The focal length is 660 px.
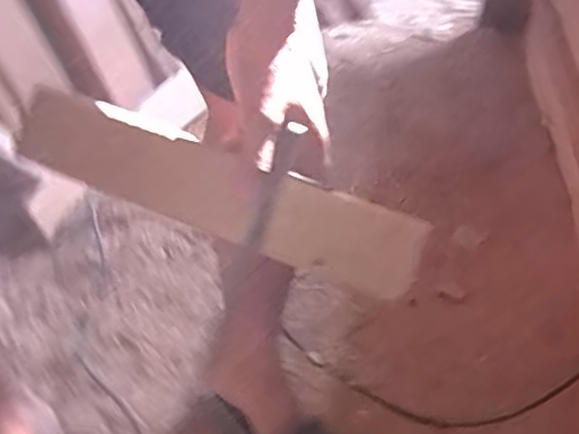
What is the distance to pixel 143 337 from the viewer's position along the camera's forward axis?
3.229ft

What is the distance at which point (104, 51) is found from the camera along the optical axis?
4.180 feet

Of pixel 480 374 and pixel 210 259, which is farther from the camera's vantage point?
pixel 210 259

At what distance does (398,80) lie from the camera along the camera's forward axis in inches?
72.46

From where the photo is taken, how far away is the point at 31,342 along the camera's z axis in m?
0.987

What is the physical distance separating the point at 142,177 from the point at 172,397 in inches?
19.78

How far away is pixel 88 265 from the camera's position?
1.090 meters

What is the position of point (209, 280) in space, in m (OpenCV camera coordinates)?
(-0.135, 0.106, 1.119)

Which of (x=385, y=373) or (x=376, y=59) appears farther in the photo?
(x=376, y=59)

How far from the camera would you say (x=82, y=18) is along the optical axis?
4.100 feet

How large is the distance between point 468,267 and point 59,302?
2.252ft

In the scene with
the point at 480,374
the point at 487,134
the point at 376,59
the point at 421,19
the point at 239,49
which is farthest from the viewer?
the point at 421,19

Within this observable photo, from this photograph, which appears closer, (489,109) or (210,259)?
(210,259)

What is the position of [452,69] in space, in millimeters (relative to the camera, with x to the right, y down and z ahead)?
(443, -403, 1790)

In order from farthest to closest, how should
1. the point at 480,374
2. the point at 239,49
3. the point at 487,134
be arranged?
the point at 487,134, the point at 480,374, the point at 239,49

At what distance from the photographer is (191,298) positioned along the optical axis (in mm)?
1075

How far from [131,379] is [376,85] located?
1196 millimetres

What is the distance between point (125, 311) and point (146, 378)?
0.126 meters

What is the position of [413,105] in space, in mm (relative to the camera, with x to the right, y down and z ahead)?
(334, -301, 1773)

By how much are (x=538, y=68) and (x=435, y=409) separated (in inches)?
42.96

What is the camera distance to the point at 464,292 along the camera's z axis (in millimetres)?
1106

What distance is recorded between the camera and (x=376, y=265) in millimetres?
476

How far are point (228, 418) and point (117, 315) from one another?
26.3cm
